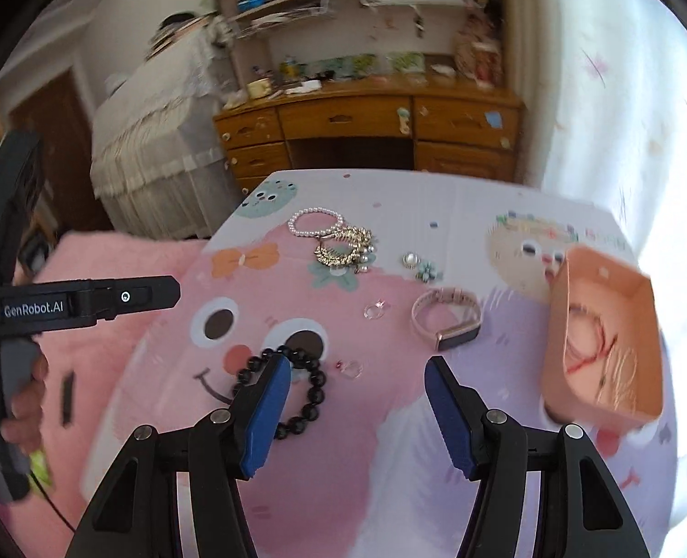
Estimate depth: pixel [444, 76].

945 mm

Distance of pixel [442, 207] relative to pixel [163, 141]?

1372 mm

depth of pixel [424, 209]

387 mm

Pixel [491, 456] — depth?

58 mm

